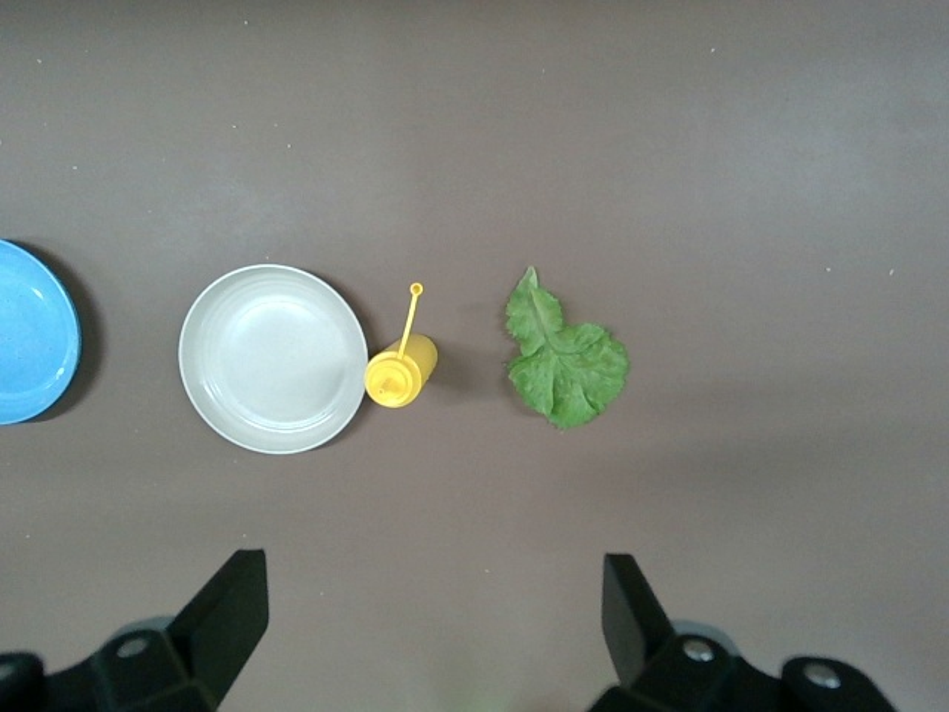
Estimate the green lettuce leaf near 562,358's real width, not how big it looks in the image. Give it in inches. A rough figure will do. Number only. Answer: 4
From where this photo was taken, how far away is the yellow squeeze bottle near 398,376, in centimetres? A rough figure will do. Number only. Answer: 46
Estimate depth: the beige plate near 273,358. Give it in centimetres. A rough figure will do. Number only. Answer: 61
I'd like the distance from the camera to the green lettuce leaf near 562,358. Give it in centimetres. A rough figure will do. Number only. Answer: 60
